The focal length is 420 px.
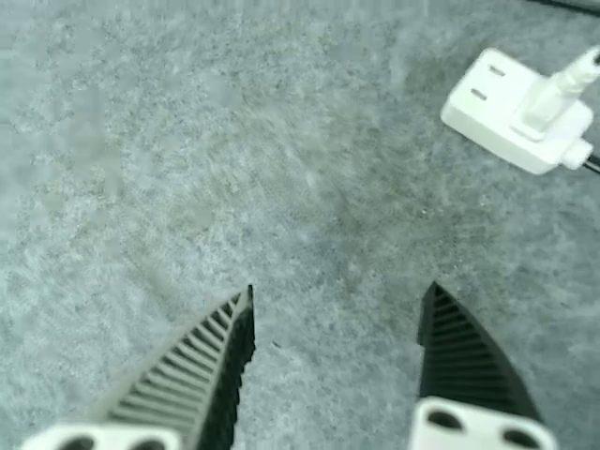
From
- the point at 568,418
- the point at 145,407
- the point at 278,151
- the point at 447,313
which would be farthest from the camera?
the point at 278,151

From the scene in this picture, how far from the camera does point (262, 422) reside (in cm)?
18.2

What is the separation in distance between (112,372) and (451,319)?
162mm

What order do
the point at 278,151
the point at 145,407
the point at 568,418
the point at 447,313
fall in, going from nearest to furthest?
the point at 145,407 < the point at 447,313 < the point at 568,418 < the point at 278,151

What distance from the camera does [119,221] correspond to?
0.702ft

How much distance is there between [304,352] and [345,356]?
0.018 m

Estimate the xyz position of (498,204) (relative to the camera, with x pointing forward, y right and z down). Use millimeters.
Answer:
(179, 85, -9)

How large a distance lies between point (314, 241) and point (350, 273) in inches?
0.85

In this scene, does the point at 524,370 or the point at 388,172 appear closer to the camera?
the point at 524,370

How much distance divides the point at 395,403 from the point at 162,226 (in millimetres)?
133

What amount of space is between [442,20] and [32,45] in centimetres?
22.9

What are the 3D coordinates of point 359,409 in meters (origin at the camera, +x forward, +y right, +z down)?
(0.176, 0.025, 0.076)

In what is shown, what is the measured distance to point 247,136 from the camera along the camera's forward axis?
20.9 centimetres

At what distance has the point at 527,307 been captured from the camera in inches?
6.70

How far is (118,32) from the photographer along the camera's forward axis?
0.237m

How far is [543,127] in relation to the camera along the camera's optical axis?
0.511ft

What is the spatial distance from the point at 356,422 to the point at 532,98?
14.3cm

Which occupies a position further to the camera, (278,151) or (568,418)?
(278,151)

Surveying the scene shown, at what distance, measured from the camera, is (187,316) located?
0.198m

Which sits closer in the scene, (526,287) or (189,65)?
(526,287)

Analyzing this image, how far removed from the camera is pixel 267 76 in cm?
21.3

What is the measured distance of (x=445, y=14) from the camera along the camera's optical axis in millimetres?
200

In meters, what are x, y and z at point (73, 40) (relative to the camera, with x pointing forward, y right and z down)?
(0.242, -0.128, -0.106)
